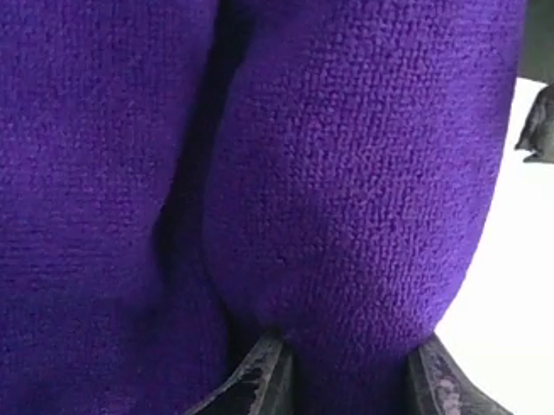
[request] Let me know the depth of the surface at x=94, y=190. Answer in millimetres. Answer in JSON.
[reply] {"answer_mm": 128}
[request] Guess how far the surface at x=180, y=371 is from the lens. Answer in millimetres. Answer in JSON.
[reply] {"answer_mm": 142}
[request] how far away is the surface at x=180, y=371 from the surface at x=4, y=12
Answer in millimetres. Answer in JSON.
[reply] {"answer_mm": 70}
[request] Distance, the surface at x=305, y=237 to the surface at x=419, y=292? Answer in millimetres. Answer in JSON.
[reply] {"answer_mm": 21}
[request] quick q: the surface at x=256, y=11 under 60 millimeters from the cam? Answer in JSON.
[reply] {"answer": false}
